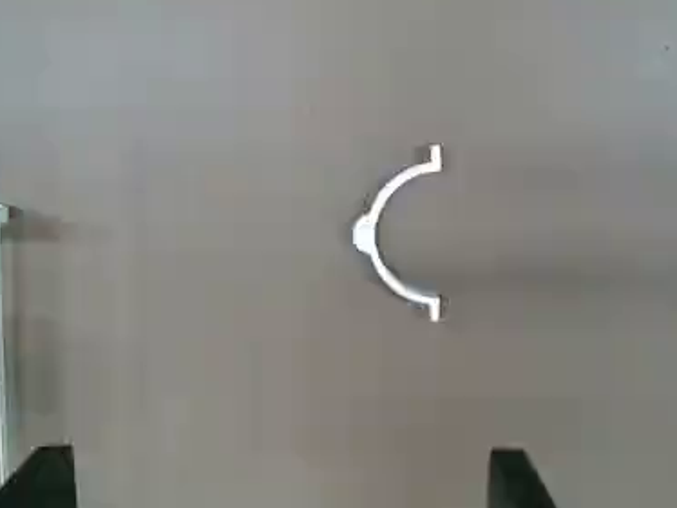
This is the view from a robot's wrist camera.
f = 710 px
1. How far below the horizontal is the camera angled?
around 79°
